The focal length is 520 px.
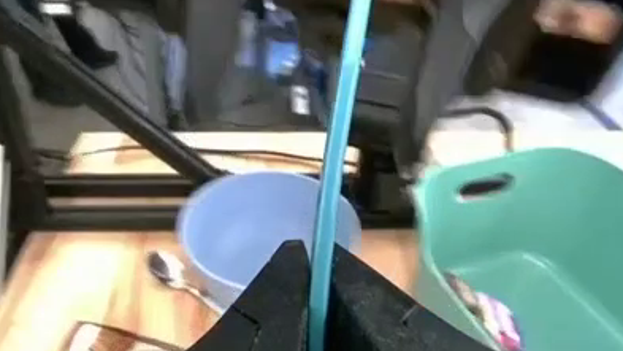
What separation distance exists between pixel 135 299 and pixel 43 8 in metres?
1.321

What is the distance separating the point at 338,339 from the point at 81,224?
0.491 m

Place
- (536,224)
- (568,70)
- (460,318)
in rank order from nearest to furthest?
(568,70) → (460,318) → (536,224)

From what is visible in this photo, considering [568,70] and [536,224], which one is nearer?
[568,70]

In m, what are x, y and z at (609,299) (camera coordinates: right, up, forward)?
(0.258, -0.108, 0.467)

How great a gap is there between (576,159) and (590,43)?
33.9cm

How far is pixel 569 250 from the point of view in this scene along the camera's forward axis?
49.6 centimetres

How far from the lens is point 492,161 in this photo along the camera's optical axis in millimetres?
454

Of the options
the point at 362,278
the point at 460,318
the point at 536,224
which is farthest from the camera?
the point at 536,224

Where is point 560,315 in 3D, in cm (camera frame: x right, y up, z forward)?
(21.5, -12.1, 46.5)

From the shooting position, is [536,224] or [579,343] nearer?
[579,343]

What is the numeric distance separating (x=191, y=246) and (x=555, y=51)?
0.324 m

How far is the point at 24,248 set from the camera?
48.6 cm

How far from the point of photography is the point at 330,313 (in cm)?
8.3

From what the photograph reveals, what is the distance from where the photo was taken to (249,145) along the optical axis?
65.1 centimetres

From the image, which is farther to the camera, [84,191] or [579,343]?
[84,191]

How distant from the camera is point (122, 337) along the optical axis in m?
0.394

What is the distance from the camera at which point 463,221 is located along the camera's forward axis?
18.49 inches

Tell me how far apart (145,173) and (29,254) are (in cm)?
14.5

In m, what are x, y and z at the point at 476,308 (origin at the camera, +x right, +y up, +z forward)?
(0.135, -0.110, 0.438)

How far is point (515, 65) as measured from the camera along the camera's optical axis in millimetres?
171

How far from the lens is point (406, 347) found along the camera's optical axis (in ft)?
0.212

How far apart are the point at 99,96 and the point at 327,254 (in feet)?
1.306
